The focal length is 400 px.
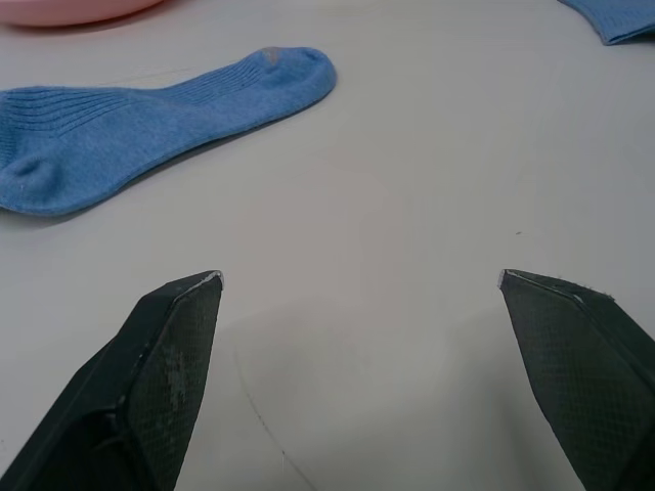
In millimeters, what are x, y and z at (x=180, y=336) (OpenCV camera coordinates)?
(-26, 17, 73)

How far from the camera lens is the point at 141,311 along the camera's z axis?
7.2cm

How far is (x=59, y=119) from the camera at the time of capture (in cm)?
20.4

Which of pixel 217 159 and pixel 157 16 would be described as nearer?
pixel 217 159

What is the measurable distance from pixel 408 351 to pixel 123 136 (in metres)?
0.176

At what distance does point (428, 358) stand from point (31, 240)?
16.2cm

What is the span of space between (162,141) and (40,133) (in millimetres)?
61

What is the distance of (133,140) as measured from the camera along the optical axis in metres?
0.203

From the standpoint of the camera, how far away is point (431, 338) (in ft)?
0.400

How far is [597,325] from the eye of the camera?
0.065 meters

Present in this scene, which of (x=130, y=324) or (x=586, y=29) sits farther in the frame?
(x=586, y=29)

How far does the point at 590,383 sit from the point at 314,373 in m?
0.071

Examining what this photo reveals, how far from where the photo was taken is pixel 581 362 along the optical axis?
69mm

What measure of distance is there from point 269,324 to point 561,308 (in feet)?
0.274

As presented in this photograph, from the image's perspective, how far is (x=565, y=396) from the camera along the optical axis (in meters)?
0.074

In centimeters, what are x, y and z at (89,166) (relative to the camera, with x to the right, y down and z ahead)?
(-11.2, -3.7, 19.2)

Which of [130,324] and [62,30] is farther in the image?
[62,30]

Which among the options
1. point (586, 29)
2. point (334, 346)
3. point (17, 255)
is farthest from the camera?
point (586, 29)

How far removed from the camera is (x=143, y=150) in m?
0.199

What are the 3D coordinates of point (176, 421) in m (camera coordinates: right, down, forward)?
(-0.025, 0.031, 0.069)

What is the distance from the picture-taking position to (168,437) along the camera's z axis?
6.6 cm

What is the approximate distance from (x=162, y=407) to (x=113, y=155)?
6.63 inches

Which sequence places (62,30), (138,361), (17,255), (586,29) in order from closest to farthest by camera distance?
(138,361), (17,255), (586,29), (62,30)
